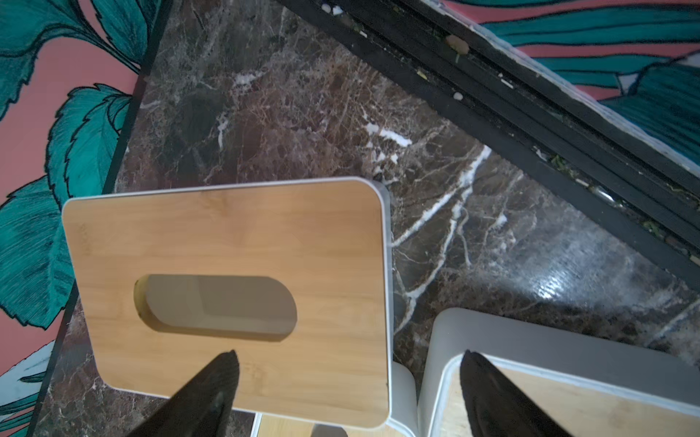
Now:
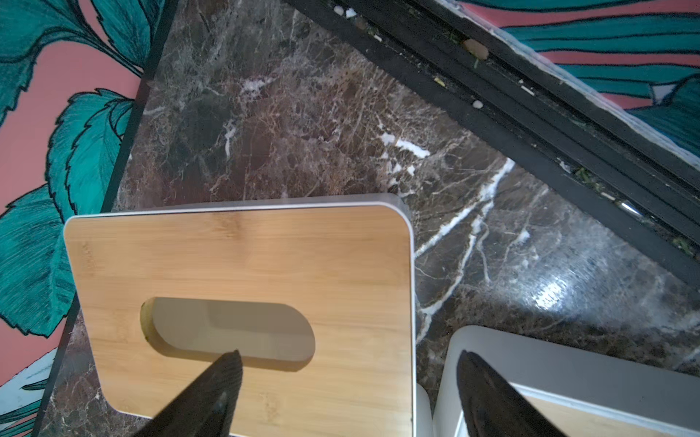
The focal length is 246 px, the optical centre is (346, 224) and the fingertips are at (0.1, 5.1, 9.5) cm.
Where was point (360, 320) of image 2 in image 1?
[338, 290]
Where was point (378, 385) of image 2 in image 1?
[355, 351]
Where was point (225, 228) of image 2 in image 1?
[213, 206]
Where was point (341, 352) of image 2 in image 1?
[320, 321]
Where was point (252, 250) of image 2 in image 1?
[239, 226]
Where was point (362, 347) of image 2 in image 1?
[340, 316]
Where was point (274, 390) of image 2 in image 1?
[259, 360]
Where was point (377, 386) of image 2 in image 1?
[354, 352]
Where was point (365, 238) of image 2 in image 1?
[342, 212]
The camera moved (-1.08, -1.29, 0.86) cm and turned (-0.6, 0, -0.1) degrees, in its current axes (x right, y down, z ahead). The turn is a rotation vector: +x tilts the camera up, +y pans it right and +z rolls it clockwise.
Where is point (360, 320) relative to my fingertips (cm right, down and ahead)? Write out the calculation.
In image 1: (338, 290)
Lens distortion: small
With the camera's turn undone = (338, 290) rotated by (0.6, 0, 0.1) degrees = (338, 287)
Disparity in y = 287 - 320 = -33 px
Pixels from centre = 287 - 224 = 63 px
Depth = (focal length × move down - pixels from centre × move ahead) / disparity = (246 × (-1.29) - 63 × 0.86) / (-33) = (-317.34 - 54.18) / (-33) = -371.52 / (-33) = 11.3 cm
Right of the camera ≈ 0.7 cm
Down from the camera ≈ 4.1 cm
From the fingertips = (right, down, depth) - fingertips = (0.7, 4.1, 11.3) - (0.1, 5.1, 9.5) = (0.6, -1.0, 1.8) cm
If I closed now, would that point be between the fingertips? no
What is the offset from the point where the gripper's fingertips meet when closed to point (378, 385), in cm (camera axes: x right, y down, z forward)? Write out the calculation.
In image 1: (355, 351)
Lens distortion: small
With the camera's turn undone = (355, 351) rotated by (0.6, 0, 0.1) degrees = (355, 348)
Disparity in y = 348 - 385 = -37 px
Pixels from centre = 348 - 224 = 124 px
Depth = (focal length × move down - pixels from centre × move ahead) / disparity = (246 × (-1.29) - 124 × 0.86) / (-37) = (-317.34 - 106.64) / (-37) = -423.98 / (-37) = 11.5 cm
Right of the camera ≈ 1.5 cm
Down from the camera ≈ 7.0 cm
From the fingertips = (right, down, depth) - fingertips = (1.5, 7.0, 11.5) - (0.1, 5.1, 9.5) = (1.4, 1.9, 2.0) cm
If I closed now, would that point be between the fingertips? no
